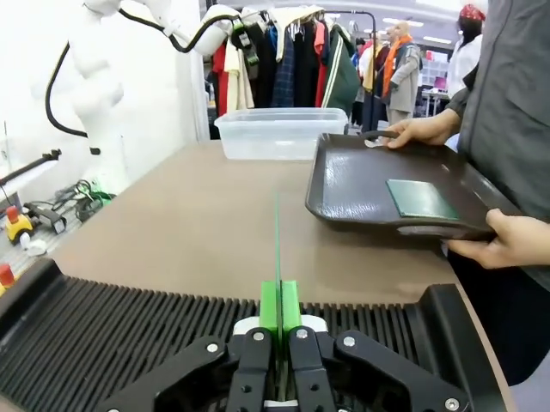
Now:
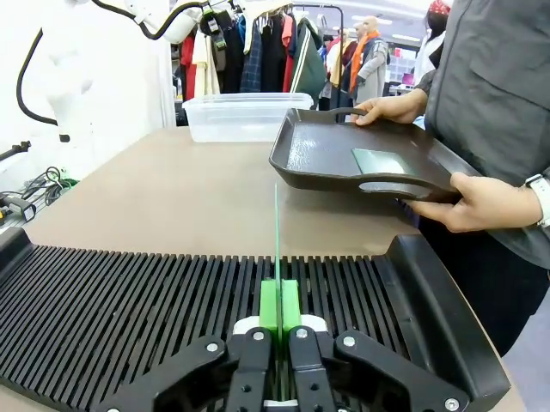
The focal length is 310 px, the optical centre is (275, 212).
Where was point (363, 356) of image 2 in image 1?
on the gripper
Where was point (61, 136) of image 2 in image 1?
[91, 149]
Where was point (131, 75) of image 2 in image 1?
[162, 82]
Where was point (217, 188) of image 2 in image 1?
[250, 215]
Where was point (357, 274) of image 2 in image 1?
[387, 323]
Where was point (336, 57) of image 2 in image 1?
[368, 61]
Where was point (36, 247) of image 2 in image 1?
[67, 279]
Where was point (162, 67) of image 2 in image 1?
[194, 74]
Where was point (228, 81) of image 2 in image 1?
[260, 88]
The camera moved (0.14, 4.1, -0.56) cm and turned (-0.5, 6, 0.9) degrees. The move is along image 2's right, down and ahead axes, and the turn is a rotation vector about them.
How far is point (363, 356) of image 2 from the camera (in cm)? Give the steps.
In image 1: it moves with the camera, so can't triangulate
Depth ~ 9.8 cm
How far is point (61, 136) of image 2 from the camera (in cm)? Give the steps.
In image 1: (91, 149)
Lens distortion: too large to triangulate
Depth ~ 78.5 cm
